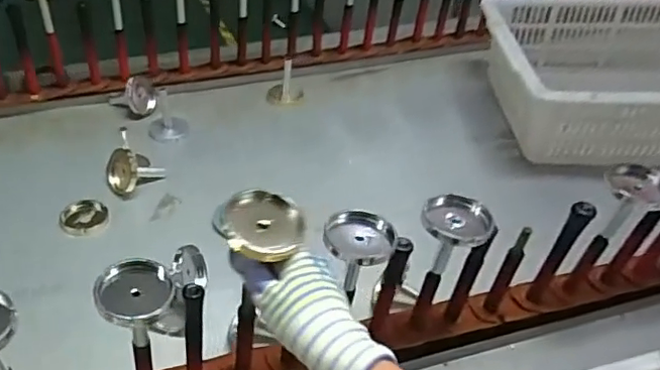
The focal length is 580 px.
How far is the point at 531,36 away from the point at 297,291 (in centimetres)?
86.5

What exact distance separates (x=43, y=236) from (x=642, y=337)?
2.491 ft

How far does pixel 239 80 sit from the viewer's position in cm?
108.4

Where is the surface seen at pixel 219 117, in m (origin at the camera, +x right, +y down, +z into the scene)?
(-0.189, -0.111, 0.982)

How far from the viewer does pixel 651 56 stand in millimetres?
1147

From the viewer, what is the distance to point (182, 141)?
921 mm

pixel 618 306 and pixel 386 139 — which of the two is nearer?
pixel 618 306

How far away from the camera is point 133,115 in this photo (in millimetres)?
981

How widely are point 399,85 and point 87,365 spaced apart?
760 mm

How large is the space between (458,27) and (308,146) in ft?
1.422

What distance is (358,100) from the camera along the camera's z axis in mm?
1071

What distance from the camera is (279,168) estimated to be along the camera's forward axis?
0.897m

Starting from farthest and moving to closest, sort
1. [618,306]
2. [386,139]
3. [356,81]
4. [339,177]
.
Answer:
[356,81]
[386,139]
[339,177]
[618,306]

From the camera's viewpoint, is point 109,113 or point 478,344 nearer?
point 478,344

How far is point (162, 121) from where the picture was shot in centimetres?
94.0

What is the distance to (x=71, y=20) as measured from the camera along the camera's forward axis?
3.003 feet

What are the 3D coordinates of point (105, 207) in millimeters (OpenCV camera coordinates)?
(-312, 30, 775)

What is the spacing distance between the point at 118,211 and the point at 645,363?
2.071ft

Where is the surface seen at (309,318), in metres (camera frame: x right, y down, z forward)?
(-0.016, 0.095, 0.408)

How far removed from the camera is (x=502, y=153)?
95.8 cm

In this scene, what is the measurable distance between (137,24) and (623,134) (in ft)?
2.484

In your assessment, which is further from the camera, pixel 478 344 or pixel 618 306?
pixel 618 306

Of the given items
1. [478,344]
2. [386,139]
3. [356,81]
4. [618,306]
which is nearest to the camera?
[478,344]
